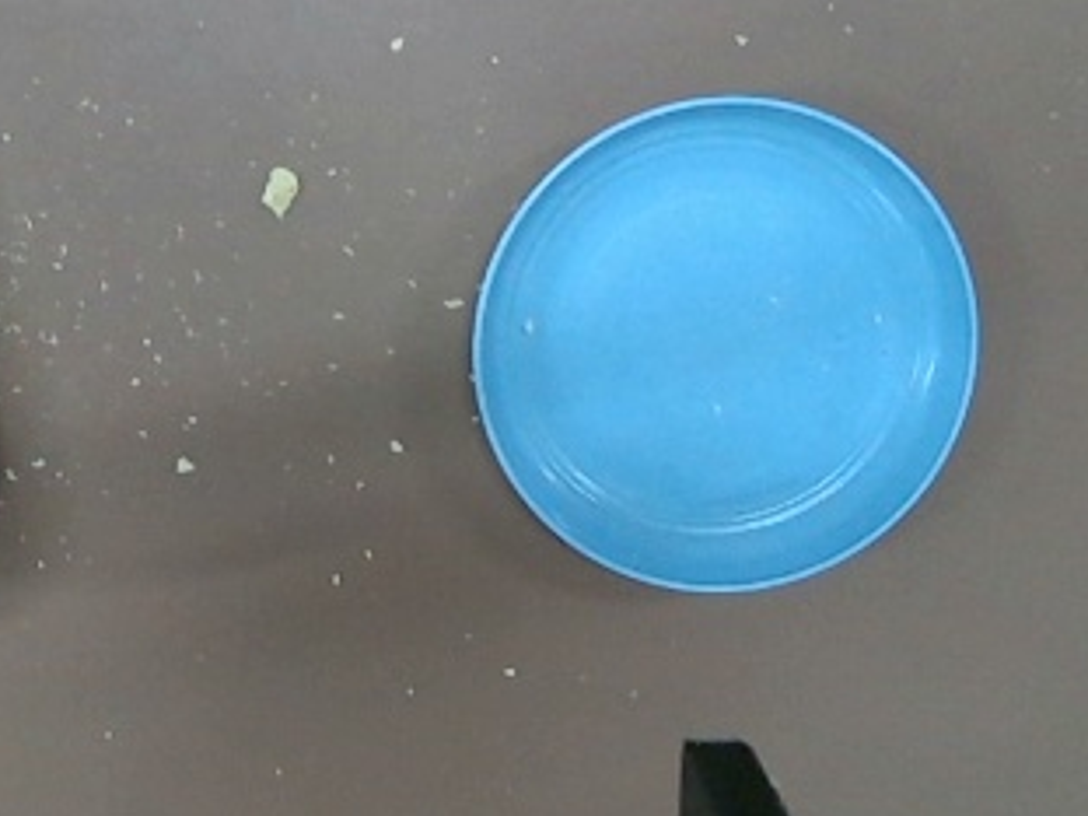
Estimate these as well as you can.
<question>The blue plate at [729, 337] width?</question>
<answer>~19.7 cm</answer>
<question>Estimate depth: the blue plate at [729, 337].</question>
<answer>~55.0 cm</answer>
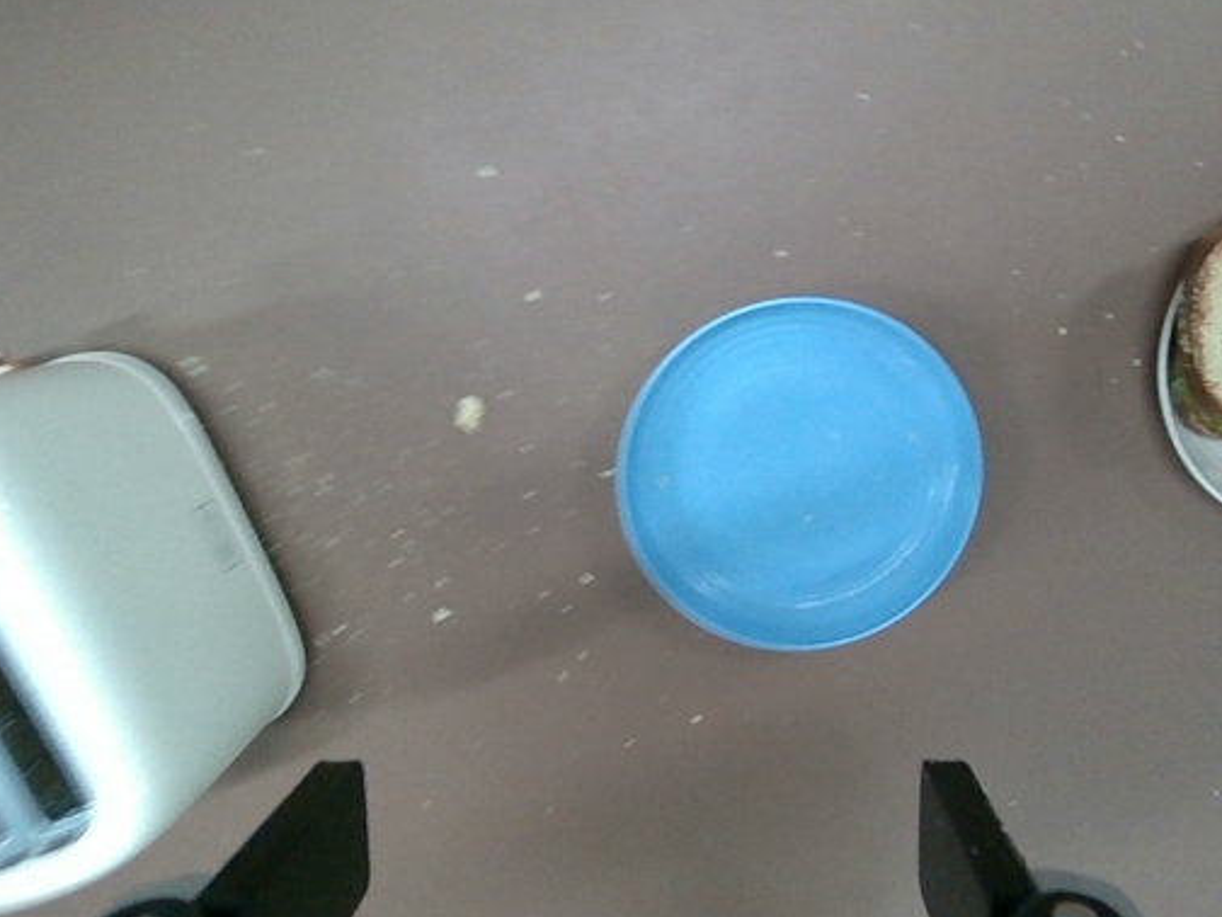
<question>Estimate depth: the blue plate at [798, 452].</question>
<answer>~52.8 cm</answer>
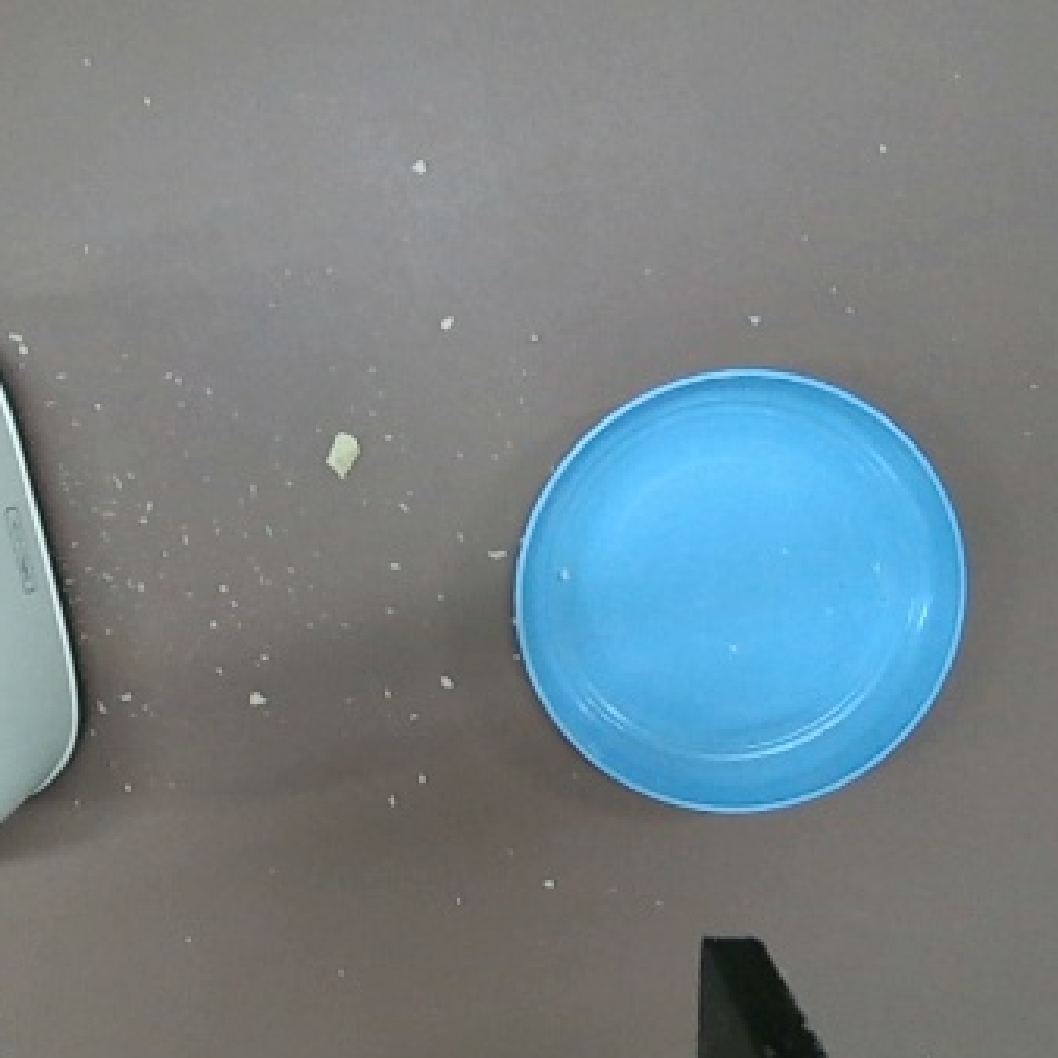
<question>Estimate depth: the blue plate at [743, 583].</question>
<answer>~55.0 cm</answer>
